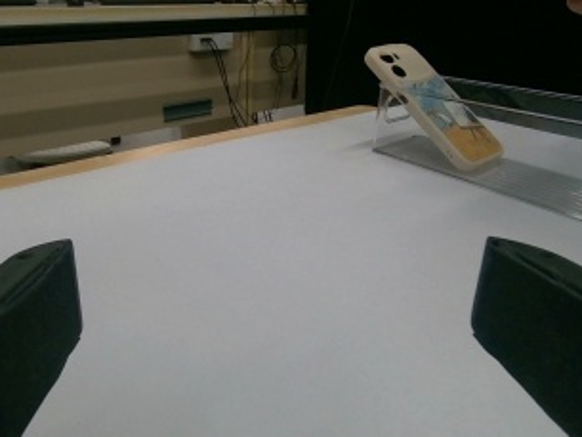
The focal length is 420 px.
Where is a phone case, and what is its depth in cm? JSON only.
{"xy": [455, 128], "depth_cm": 41.3}
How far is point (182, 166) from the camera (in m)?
0.425
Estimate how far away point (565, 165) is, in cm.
41.1
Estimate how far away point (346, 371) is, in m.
0.195
